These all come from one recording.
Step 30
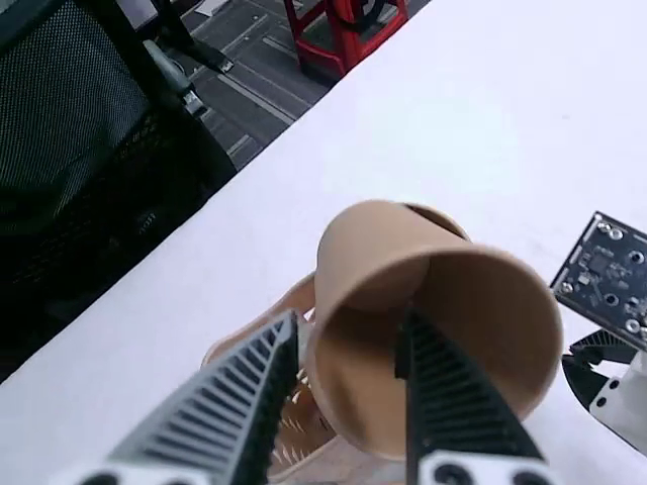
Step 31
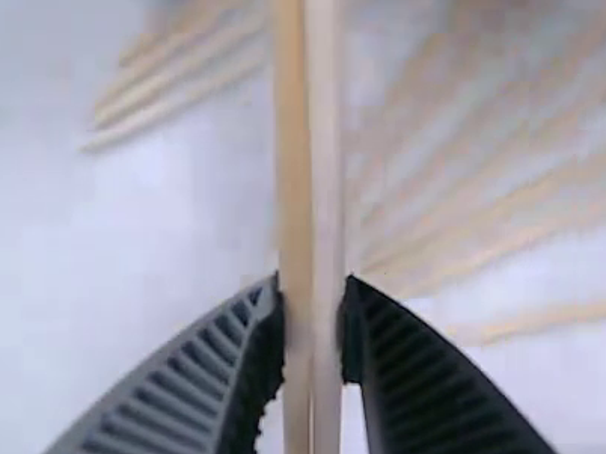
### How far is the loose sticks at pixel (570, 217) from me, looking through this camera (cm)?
22.0 cm.

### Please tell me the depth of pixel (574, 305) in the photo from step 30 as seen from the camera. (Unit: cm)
16.8 cm.

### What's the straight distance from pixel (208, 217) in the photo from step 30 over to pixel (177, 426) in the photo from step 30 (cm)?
42.9 cm.

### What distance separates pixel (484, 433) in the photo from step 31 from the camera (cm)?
9.3 cm.

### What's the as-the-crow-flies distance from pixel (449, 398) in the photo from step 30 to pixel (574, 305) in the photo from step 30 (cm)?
9.9 cm.

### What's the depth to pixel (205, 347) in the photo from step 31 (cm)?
10.9 cm.

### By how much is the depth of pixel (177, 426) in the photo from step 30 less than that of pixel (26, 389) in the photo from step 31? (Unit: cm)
25.5 cm.

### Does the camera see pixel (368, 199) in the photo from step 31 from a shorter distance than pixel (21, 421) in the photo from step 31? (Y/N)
Y.

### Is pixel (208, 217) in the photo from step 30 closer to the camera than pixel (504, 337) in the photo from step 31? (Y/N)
N.

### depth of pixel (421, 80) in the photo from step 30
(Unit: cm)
50.6 cm.

